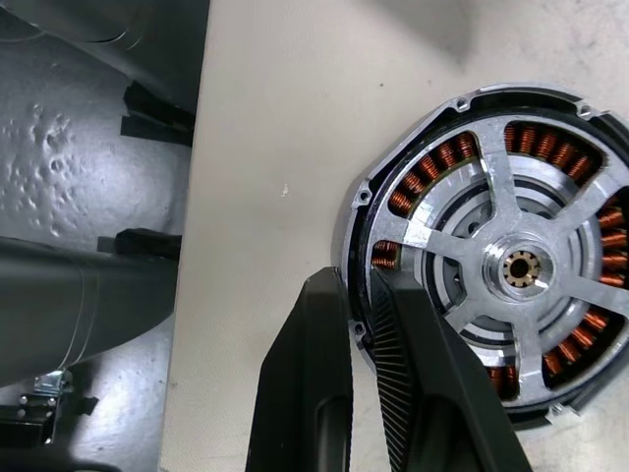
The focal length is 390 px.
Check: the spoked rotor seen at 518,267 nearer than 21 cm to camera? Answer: Yes
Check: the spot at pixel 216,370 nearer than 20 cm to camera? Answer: Yes
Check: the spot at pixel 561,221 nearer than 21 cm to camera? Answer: Yes
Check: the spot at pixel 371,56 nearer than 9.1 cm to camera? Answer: No
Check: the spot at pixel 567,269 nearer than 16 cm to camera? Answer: Yes
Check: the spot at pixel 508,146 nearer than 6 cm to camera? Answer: No
